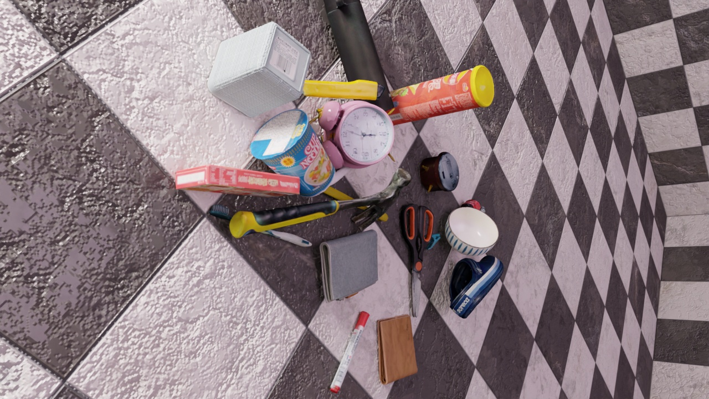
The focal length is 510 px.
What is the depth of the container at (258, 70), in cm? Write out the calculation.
Edge pixels: (211, 69), (307, 69)
True size parallel to the image plane ≈ 13.4 cm
Apparent size = 307 - 211 = 96 px
Distance = focal length * true size / apparent size = 510 * 13.4 / 96 = 71.2 cm
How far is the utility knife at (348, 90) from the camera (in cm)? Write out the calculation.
Edge pixels: (303, 86), (383, 90)
True size parallel to the image plane ≈ 13.5 cm
Apparent size = sqrt((383 - 303)^2 + (90 - 86)^2) = 80 px
Distance = focal length * true size / apparent size = 510 * 13.5 / 80 = 86.1 cm
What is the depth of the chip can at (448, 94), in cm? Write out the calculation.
Edge pixels: (388, 112), (494, 91)
True size parallel to the image plane ≈ 20.0 cm
Apparent size = sqrt((494 - 388)^2 + (112 - 91)^2) = 108 px
Distance = focal length * true size / apparent size = 510 * 20.0 / 108 = 94.4 cm
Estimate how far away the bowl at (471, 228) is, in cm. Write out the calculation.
Edge pixels: (444, 232), (499, 232)
True size parallel to the image plane ≈ 12.2 cm
Apparent size = 499 - 444 = 55 px
Distance = focal length * true size / apparent size = 510 * 12.2 / 55 = 113.1 cm
